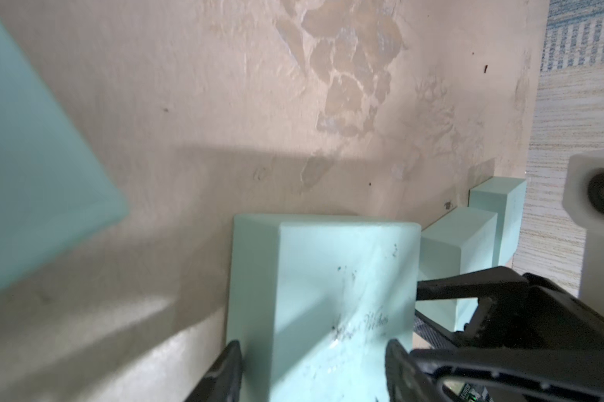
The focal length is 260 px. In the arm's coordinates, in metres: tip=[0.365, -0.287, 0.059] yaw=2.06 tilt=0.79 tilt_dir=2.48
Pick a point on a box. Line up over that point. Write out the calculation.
Box: pixel (331, 291)
Where the gripper would land: (316, 349)
Error right in the picture ≈ 0.008 m
Error up in the picture ≈ 0.019 m
Picture right, in the arm's axes = (cos(yaw), sin(yaw)) = (cos(2.06), sin(2.06)) = (-0.470, 0.883)
Picture up, in the arm's axes = (-sin(yaw), cos(yaw)) = (-0.883, -0.470)
Move = error right · picture right + error up · picture up = 0.008 · (-0.470, 0.883) + 0.019 · (-0.883, -0.470) = (-0.021, -0.002) m
Target = tip + move = (0.365, -0.287) + (-0.021, -0.002) = (0.344, -0.289) m
Distance to move = √((-0.021)² + (-0.002)²) = 0.021 m
Lined up before the move (within 0.02 m)? 0.021 ≥ 0.02, so no
